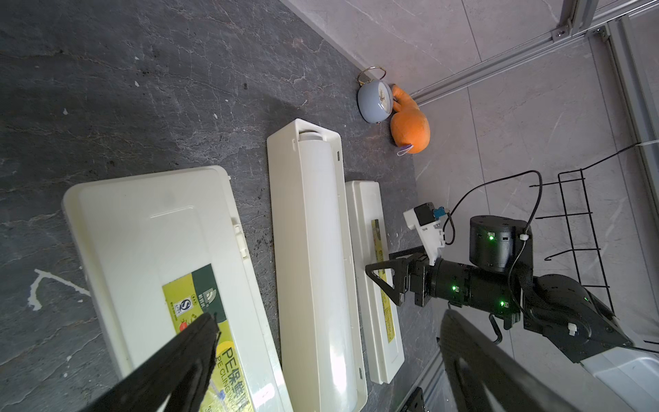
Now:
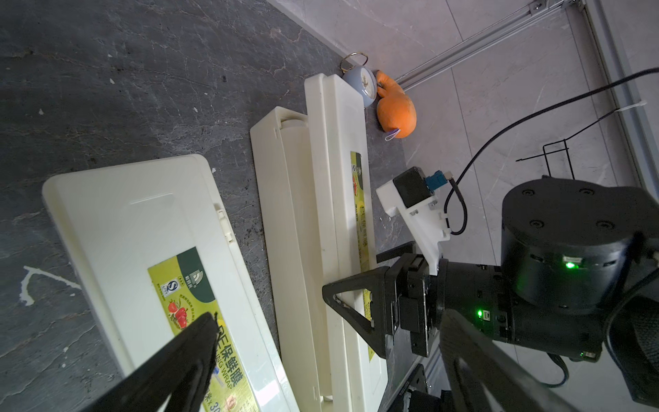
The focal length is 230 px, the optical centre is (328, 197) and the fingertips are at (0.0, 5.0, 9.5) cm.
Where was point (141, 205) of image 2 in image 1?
[161, 218]
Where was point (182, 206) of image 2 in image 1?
[201, 220]
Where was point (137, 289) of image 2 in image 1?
[150, 307]
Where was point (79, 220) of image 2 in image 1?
[99, 232]
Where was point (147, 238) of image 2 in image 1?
[164, 253]
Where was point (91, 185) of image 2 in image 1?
[116, 195]
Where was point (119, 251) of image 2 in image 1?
[135, 265]
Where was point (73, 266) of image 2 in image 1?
[85, 272]
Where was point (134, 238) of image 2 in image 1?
[150, 253]
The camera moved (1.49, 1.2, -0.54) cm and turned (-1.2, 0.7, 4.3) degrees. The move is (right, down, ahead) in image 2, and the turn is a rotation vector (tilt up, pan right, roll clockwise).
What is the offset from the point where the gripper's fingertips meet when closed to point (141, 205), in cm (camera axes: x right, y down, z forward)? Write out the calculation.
In image 1: (161, 218)
Lens distortion: small
Without the rotation = (161, 218) rotated by (1.2, -0.7, -4.3) degrees = (159, 226)
Parallax in y = 226 - 205 = 21 px
Pixels from centre = 226 - 197 = 29 px
Depth = (focal length · move down - pixels from centre · move ahead) / parallax = (230 · 1.2 - 29 · (-0.54)) / 21 = (276 - (-15.66)) / 21 = 291.66 / 21 = 13.9 cm
Right of the camera = (x - centre x) · depth / focal length = (141 - 328) · 13.9 / 230 = -11.3 cm
Down from the camera = (y - centre y) · depth / focal length = (205 - 197) · 13.9 / 230 = 0.5 cm
Offset = (right, down, depth) - fingertips = (-11.3, 0.5, 13.9) - (0.0, 5.0, 9.5) = (-11.3, -4.5, 4.4) cm
Between the fingers? no
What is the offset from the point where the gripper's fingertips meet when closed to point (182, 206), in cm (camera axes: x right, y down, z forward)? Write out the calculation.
In image 1: (201, 220)
Lens distortion: small
Without the rotation = (201, 220) rotated by (1.2, -0.7, -4.3) degrees = (200, 225)
Parallax in y = 225 - 206 = 19 px
Pixels from centre = 225 - 197 = 28 px
Depth = (focal length · move down - pixels from centre · move ahead) / parallax = (230 · 1.2 - 28 · (-0.54)) / 19 = (276 - (-15.12)) / 19 = 291.12 / 19 = 15.3 cm
Right of the camera = (x - centre x) · depth / focal length = (182 - 328) · 15.3 / 230 = -9.7 cm
Down from the camera = (y - centre y) · depth / focal length = (206 - 197) · 15.3 / 230 = 0.6 cm
Offset = (right, down, depth) - fingertips = (-9.7, 0.6, 15.3) - (0.0, 5.0, 9.5) = (-9.7, -4.4, 5.8) cm
Between the fingers? no
